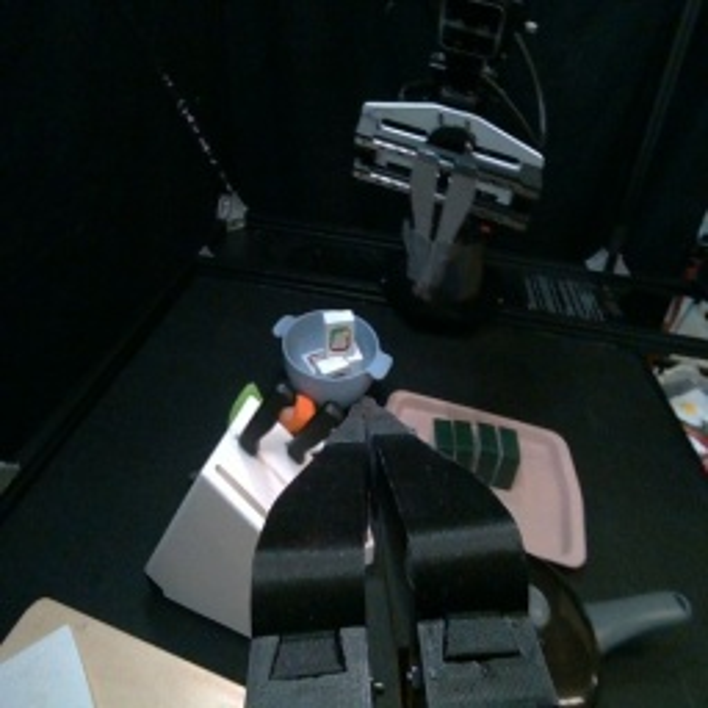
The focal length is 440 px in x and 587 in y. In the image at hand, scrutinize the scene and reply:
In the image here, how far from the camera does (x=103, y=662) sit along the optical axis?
0.22 meters

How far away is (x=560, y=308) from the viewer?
0.71 meters

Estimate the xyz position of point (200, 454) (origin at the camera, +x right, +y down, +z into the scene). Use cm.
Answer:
(-17.0, 7.9, 47.3)

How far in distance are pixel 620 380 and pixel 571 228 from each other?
0.855 feet

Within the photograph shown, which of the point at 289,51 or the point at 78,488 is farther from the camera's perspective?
the point at 289,51

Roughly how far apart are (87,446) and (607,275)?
2.694ft

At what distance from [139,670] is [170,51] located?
2.021 feet

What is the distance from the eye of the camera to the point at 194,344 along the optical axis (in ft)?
1.98

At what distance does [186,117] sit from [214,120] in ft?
0.31

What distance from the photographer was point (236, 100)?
2.578ft

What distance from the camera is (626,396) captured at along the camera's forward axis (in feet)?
1.87

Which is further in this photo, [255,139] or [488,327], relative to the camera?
[255,139]

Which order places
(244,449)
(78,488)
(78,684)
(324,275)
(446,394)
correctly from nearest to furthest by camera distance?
(78,684), (244,449), (78,488), (446,394), (324,275)

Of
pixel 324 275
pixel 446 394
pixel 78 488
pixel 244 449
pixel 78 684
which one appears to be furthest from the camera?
pixel 324 275

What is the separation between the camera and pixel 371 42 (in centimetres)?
71.4

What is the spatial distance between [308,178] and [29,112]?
476 millimetres

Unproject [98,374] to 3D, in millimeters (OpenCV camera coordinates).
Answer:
(-311, 15, 519)

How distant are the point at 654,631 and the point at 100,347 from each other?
61.7cm

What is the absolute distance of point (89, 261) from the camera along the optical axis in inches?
19.78

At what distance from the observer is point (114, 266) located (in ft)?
1.78

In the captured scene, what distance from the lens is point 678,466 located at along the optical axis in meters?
0.49

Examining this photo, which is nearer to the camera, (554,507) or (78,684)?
(78,684)

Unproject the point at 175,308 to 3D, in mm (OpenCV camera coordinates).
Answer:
(-275, -57, 659)
